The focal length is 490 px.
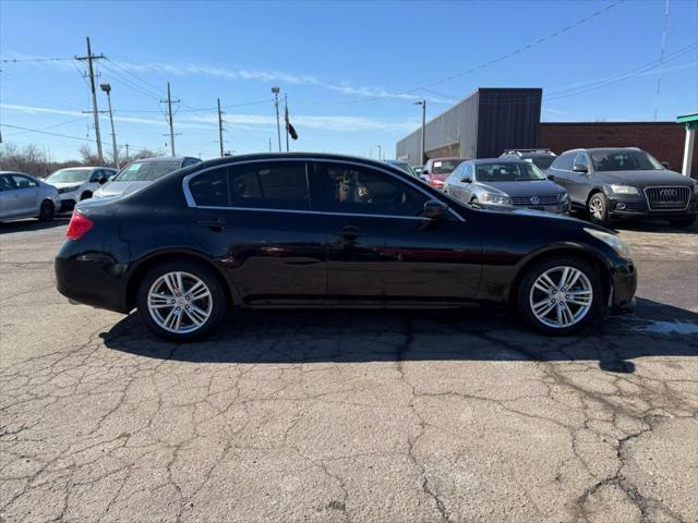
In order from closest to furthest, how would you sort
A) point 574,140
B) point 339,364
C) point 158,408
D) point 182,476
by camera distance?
1. point 182,476
2. point 158,408
3. point 339,364
4. point 574,140

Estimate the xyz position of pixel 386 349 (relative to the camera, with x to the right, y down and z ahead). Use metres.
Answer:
(0.32, 0.74, 4.07)

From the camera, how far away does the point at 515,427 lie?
2.89m

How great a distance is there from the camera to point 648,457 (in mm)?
2604

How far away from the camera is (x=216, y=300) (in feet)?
13.7

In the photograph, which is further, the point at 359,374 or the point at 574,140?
the point at 574,140

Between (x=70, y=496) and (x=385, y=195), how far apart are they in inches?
120

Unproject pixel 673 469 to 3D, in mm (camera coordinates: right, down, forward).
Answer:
(1671, 1070, 2504)

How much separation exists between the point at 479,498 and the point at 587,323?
258 cm

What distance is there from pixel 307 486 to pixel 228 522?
402 millimetres

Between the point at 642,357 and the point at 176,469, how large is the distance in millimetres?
3532

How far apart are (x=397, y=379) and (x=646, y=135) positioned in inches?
1359

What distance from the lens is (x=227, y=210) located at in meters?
4.16

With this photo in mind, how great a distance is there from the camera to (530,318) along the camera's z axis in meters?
4.32

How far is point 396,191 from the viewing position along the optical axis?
425 cm

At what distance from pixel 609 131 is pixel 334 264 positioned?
32.8m

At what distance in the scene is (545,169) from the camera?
50.8 ft

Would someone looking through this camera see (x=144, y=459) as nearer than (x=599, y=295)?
Yes

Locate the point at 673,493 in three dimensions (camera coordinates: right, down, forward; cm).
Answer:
(155, 111, 232)

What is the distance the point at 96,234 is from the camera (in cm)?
418

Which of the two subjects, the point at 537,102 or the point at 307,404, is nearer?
the point at 307,404

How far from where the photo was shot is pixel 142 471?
2521mm

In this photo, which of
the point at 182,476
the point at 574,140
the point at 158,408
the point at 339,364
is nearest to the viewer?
the point at 182,476
